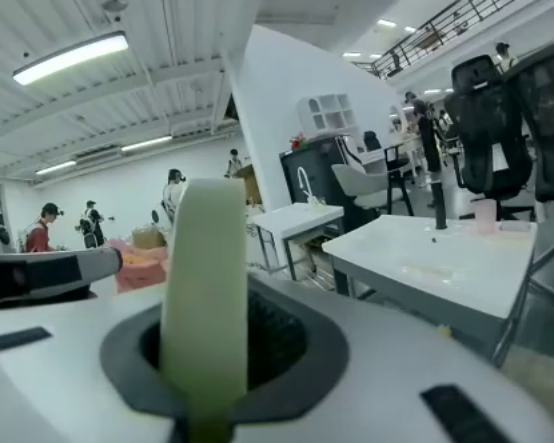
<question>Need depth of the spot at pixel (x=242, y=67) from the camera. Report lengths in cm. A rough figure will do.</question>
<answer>185 centimeters from the camera.</answer>
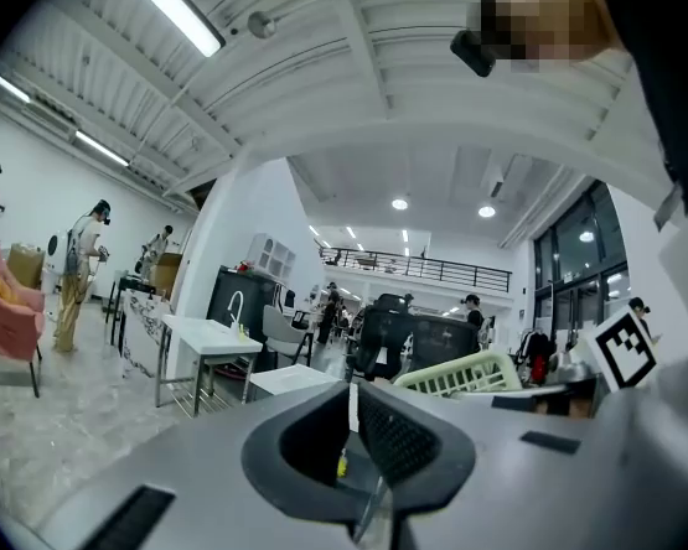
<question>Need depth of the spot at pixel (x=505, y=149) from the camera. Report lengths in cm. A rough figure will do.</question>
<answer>109 centimeters from the camera.</answer>
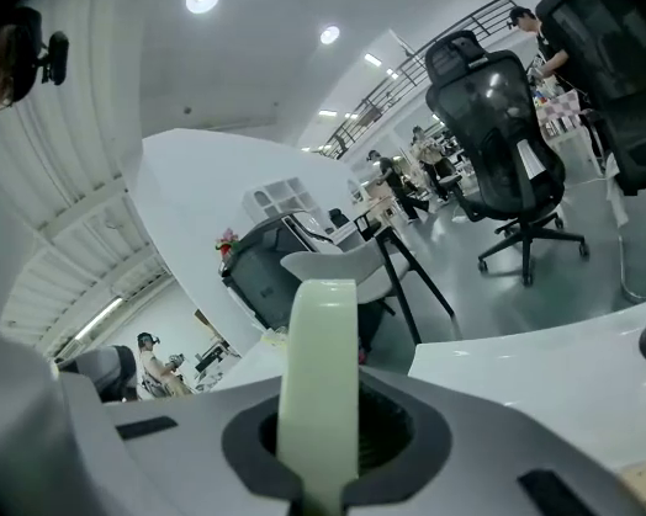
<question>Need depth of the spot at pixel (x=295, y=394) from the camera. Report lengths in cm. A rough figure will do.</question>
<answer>6 centimeters from the camera.</answer>
